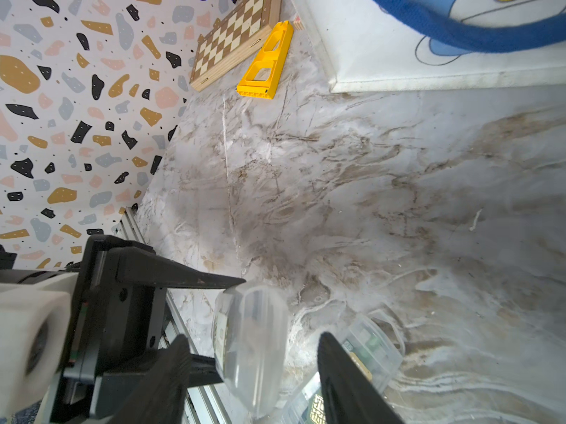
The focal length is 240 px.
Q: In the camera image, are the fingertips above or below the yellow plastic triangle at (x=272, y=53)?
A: Below.
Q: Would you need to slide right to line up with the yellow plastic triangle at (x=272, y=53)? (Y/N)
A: Y.
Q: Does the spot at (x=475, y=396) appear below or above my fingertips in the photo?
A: Below.
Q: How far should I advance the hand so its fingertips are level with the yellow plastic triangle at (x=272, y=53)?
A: Approximately 41.4 centimetres.
